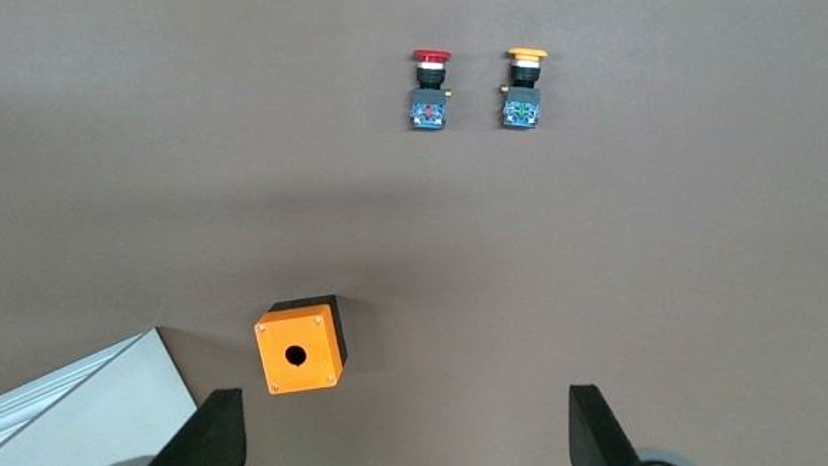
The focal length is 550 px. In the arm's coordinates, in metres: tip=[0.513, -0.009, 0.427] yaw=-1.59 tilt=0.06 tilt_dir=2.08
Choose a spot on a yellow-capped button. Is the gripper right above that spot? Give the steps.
Yellow-capped button: at (524, 85)
Spot straight below the gripper: (449, 193)
Offset right in the image ≈ 0.076 m
Offset up in the image ≈ 0.110 m
Image right, in the arm's axes = (cos(yaw), sin(yaw)) = (cos(-1.59), sin(-1.59)) = (-0.019, -1.000)
Image up, in the arm's axes = (-sin(yaw), cos(yaw)) = (1.000, -0.019)
Move = offset right * image right + offset up * image up = 0.076 * (-0.019, -1.000) + 0.110 * (1.000, -0.019) = (0.109, -0.078) m
Target = tip + move = (0.513, -0.009) + (0.109, -0.078) = (0.622, -0.087) m
Distance to move = sqrt(0.109^2 + (-0.078)^2) = 0.134 m
Lined up (within 0.02 m)? 0.134 >= 0.02, so no
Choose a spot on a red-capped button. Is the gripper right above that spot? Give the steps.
Red-capped button: at (428, 85)
Spot straight below the gripper: (449, 193)
Offset right in the image ≈ -0.018 m
Offset up in the image ≈ 0.112 m
Image right, in the arm's axes = (cos(yaw), sin(yaw)) = (cos(-1.59), sin(-1.59)) = (-0.019, -1.000)
Image up, in the arm's axes = (-sin(yaw), cos(yaw)) = (1.000, -0.019)
Move = offset right * image right + offset up * image up = -0.018 * (-0.019, -1.000) + 0.112 * (1.000, -0.019) = (0.112, 0.016) m
Target = tip + move = (0.513, -0.009) + (0.112, 0.016) = (0.625, 0.007) m
Distance to move = sqrt(0.112^2 + 0.016^2) = 0.113 m
Lined up (within 0.02 m)? 0.113 >= 0.02, so no
